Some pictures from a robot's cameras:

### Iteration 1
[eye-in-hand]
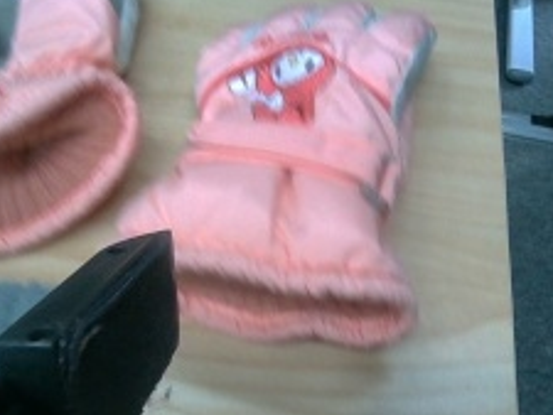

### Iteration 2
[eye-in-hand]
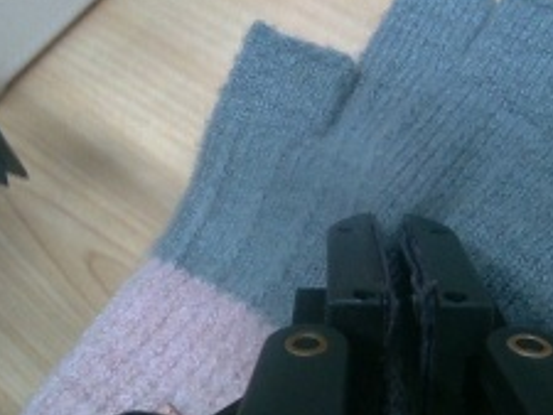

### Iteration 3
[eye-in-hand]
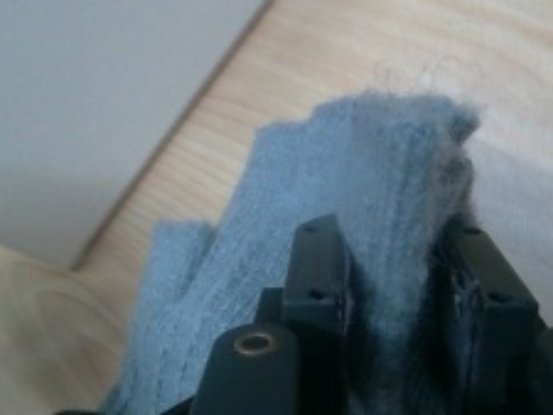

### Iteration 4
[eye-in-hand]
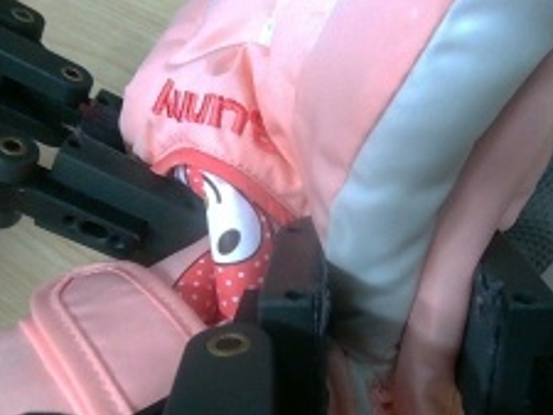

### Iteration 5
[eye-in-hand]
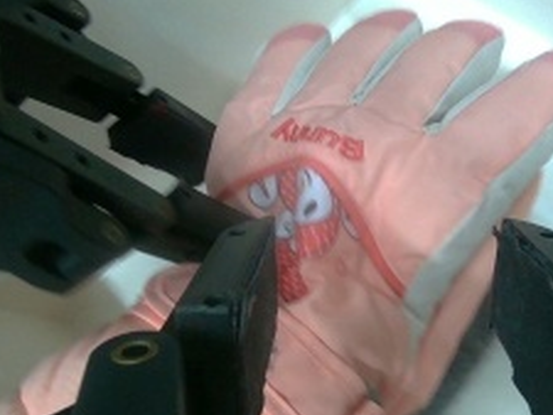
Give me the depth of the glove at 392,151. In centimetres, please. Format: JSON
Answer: {"estimate_cm": 15.0}
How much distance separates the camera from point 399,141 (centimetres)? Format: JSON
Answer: {"estimate_cm": 15.1}
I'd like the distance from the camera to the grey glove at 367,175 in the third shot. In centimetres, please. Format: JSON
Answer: {"estimate_cm": 10.7}
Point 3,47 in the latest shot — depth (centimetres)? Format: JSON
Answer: {"estimate_cm": 14.1}
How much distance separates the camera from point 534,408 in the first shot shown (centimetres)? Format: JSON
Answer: {"estimate_cm": 76.7}
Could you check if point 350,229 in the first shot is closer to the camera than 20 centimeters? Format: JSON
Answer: {"estimate": true}
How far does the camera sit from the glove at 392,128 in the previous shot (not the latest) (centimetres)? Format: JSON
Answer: {"estimate_cm": 6.7}
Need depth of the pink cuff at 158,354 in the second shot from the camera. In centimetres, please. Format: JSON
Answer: {"estimate_cm": 10.1}
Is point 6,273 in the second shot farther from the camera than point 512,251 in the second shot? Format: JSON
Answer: {"estimate": true}
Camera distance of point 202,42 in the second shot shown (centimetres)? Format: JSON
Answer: {"estimate_cm": 21.3}
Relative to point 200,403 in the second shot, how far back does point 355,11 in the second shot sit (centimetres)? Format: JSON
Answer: {"estimate_cm": 10.8}
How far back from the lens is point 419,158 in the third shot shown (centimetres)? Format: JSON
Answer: {"estimate_cm": 9.5}
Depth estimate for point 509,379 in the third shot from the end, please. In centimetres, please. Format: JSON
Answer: {"estimate_cm": 7.3}
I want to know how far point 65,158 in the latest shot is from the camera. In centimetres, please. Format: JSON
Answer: {"estimate_cm": 12.2}
